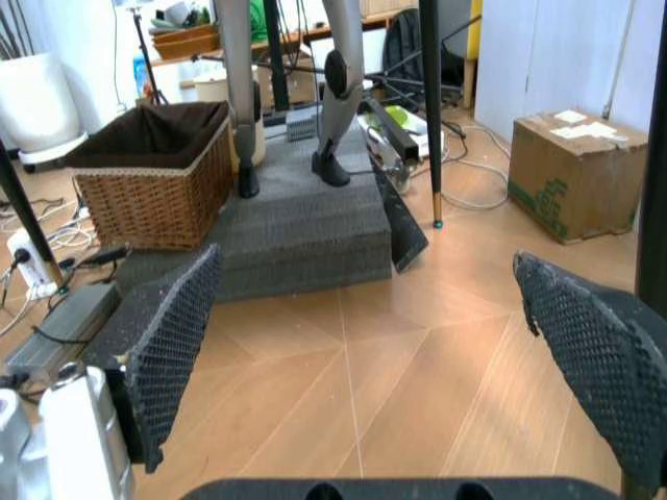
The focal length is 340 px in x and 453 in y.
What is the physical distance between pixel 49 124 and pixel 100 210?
5.650ft

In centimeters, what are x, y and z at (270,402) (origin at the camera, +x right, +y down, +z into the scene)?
(-12.8, 24.2, 70.6)

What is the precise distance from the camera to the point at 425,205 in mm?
1213

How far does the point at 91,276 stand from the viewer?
115.0cm

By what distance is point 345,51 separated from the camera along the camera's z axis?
89.6 cm

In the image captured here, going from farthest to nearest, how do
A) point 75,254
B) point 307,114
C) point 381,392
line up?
point 307,114 > point 75,254 > point 381,392

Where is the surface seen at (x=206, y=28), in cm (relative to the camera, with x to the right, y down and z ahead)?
(-76.7, -101.9, 205.9)

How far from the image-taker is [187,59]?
201.1 cm

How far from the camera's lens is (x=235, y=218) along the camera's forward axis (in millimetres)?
1071

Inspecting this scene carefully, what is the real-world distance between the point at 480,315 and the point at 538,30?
95.0cm

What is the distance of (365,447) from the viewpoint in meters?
0.611

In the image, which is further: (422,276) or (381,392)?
(422,276)

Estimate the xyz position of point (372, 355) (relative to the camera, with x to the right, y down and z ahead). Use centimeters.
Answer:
(9.3, 18.0, 75.9)

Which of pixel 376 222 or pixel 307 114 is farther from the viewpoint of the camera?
pixel 307 114

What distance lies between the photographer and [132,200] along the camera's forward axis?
0.895 m

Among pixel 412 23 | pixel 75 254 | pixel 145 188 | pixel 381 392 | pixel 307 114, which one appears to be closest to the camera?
pixel 381 392

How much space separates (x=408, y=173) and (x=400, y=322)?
560mm

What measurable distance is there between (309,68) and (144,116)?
0.999 m

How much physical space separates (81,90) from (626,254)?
10.038 ft

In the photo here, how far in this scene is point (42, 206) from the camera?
5.581 feet

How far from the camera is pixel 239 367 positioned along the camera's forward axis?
78.5cm

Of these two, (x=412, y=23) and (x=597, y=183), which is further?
(x=412, y=23)

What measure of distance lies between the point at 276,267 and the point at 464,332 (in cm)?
49.5
